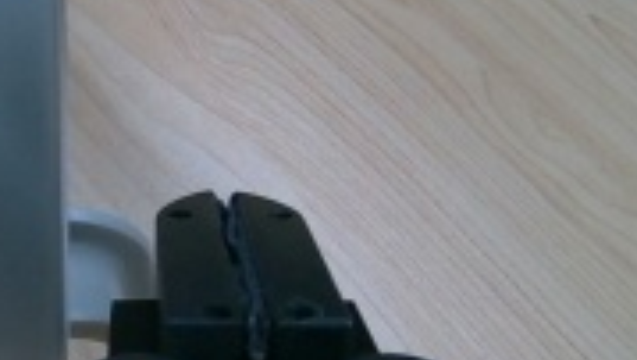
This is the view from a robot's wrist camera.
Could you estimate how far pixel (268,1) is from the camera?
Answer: around 0.318 meters
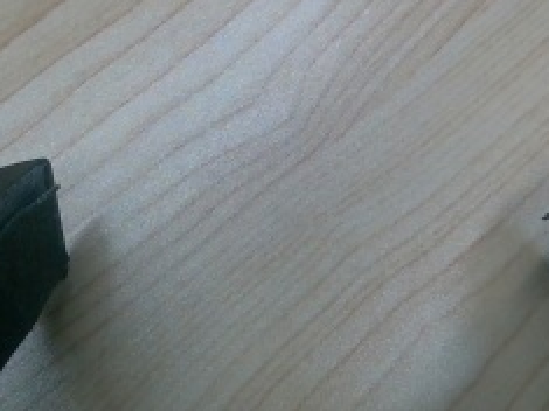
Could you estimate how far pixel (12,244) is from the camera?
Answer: around 0.071 meters
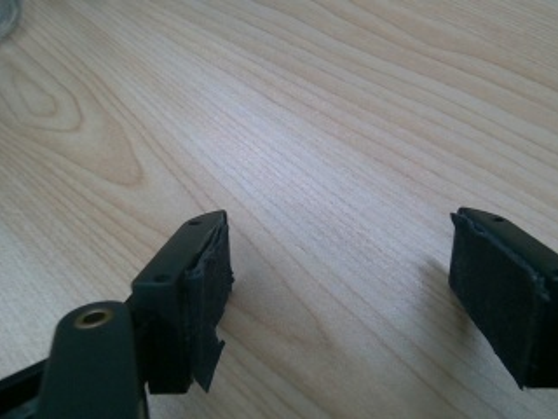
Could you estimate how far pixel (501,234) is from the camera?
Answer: around 0.073 meters
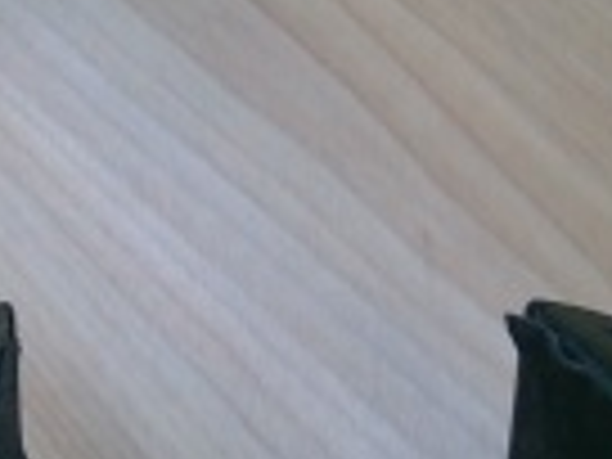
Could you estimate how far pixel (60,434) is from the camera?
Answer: around 0.146 meters
